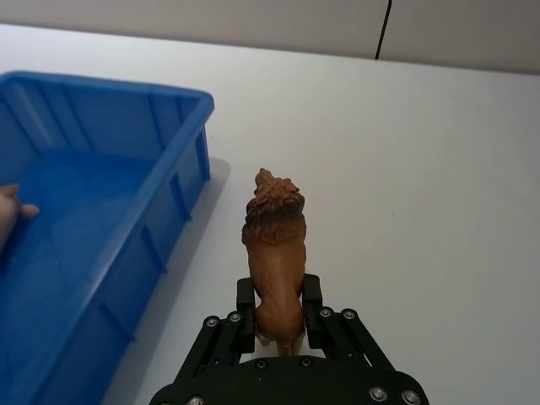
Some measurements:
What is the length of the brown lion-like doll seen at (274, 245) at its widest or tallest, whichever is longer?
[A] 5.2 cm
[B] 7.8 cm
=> [B] 7.8 cm
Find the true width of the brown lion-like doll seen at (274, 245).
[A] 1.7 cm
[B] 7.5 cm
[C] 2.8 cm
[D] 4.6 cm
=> [C] 2.8 cm
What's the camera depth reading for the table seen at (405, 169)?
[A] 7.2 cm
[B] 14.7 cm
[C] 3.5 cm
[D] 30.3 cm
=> [D] 30.3 cm
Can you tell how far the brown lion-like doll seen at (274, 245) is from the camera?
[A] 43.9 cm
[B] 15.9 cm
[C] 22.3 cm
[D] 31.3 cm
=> [B] 15.9 cm
